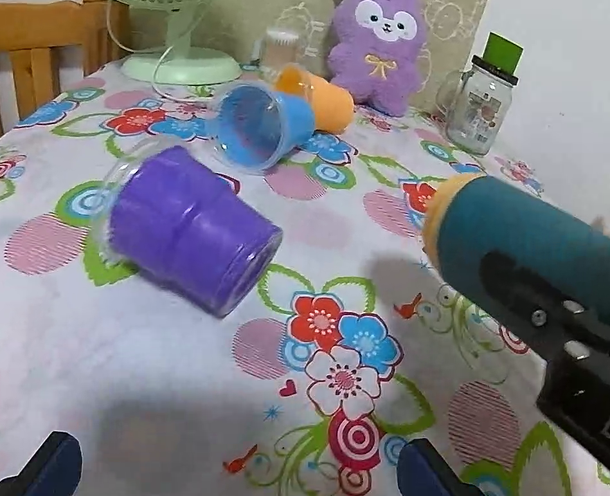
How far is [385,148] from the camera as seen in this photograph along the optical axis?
45.1 centimetres

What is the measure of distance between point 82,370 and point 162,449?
5.6 centimetres

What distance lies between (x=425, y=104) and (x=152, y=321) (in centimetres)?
62.6

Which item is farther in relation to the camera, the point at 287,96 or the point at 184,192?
the point at 287,96

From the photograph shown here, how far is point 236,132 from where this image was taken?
34.1 cm

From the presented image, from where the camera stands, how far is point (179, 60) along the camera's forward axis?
503 mm

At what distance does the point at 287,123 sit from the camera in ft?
0.979

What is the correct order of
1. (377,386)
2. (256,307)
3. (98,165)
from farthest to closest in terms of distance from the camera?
(98,165) > (256,307) > (377,386)

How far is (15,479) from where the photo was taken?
0.063m

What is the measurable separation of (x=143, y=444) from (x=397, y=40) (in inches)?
22.54

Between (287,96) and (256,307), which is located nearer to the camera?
(256,307)

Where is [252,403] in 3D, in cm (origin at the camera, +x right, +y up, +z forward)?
(-2.3, -7.2, 17.2)

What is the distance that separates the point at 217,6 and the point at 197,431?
0.634 m

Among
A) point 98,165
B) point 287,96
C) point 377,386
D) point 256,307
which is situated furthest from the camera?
point 287,96

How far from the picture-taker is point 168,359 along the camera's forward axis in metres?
0.177

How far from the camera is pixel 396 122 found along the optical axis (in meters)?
0.546

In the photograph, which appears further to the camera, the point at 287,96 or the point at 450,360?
the point at 287,96

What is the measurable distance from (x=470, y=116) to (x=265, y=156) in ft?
1.157

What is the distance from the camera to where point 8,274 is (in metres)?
0.187

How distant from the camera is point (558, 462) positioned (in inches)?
7.39

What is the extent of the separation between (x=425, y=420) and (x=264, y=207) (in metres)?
0.184

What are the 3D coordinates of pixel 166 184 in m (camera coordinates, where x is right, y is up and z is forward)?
(-0.066, 0.033, 0.185)

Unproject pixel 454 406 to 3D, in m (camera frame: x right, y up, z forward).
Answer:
(0.088, -0.084, 0.201)
